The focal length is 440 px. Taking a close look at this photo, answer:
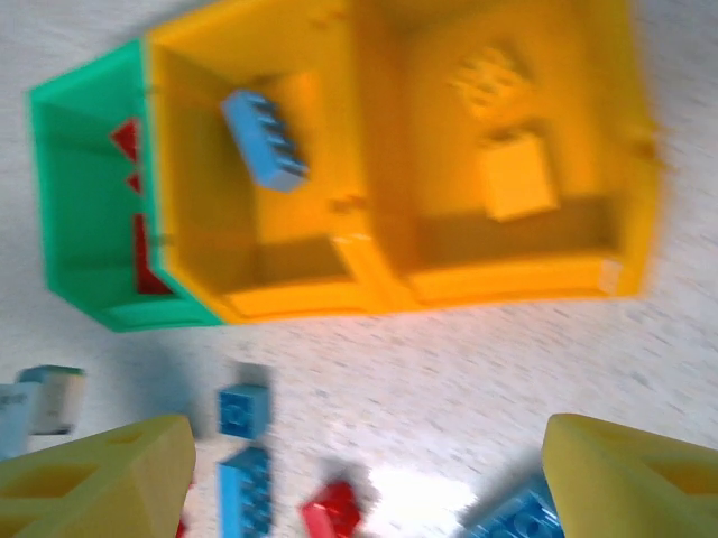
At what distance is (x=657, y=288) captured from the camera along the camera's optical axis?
0.218 metres

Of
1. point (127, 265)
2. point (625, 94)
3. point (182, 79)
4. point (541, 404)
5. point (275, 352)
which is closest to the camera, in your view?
point (625, 94)

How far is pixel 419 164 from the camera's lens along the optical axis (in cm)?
26.4

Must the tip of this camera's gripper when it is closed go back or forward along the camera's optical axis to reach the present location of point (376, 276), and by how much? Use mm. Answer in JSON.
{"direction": "forward", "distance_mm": 125}

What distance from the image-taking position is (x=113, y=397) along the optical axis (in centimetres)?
39.8

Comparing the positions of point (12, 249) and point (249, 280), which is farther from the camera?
point (12, 249)

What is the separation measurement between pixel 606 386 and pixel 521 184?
0.115 metres

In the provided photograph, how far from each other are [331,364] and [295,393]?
3.8 cm

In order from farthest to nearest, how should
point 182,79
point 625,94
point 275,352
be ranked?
point 275,352
point 182,79
point 625,94

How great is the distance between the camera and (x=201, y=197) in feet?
0.899

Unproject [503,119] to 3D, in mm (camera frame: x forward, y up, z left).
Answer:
(243, 86, -79)

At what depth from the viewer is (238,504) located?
0.976 ft

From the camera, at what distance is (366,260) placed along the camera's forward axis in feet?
0.689

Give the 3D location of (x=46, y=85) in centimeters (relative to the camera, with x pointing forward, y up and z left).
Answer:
(29.7, 12.8, 21.4)

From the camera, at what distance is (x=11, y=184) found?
0.460m

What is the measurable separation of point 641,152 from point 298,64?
0.214 metres

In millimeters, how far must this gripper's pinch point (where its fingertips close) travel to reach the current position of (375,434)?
206

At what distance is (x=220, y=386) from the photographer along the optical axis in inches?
13.48

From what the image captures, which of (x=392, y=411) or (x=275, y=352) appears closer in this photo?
(x=392, y=411)

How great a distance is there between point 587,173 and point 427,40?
0.395ft

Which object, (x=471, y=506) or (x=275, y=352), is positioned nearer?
(x=471, y=506)

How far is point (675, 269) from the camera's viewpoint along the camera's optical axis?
0.214 meters

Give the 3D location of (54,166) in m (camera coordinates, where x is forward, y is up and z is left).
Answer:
(0.309, 0.076, 0.218)

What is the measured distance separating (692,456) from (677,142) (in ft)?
0.651

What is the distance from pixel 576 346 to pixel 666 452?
0.176m

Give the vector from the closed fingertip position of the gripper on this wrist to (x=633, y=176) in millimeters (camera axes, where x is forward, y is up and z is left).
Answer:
(63, 69, -96)

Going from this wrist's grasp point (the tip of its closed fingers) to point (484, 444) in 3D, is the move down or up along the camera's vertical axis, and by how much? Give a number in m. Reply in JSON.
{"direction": "down", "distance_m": 0.066}
